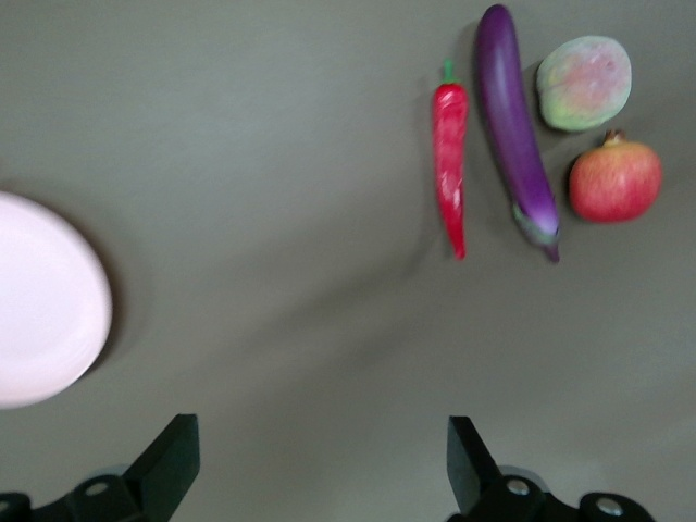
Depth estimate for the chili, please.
Its depth is about 16 inches.
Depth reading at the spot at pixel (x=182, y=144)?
About 15 inches.
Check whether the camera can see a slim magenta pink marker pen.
nope
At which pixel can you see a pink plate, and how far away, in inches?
(x=44, y=299), 16 inches
